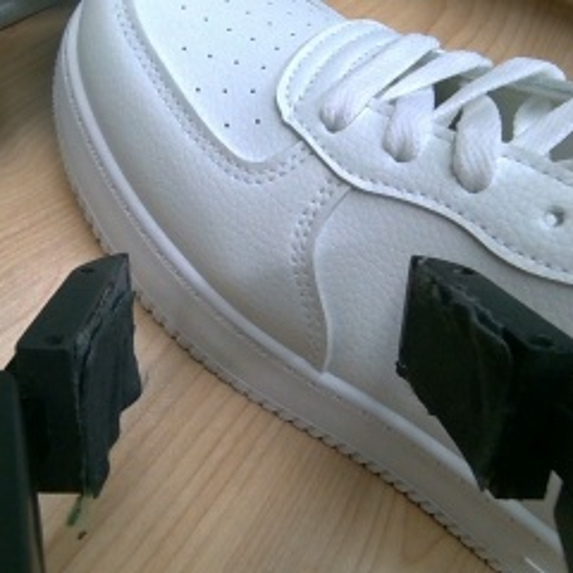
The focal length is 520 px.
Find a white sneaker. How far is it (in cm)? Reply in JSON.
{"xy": [275, 165], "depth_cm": 12.1}
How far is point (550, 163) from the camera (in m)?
0.102
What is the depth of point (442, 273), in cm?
9.1
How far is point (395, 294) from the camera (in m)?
0.112
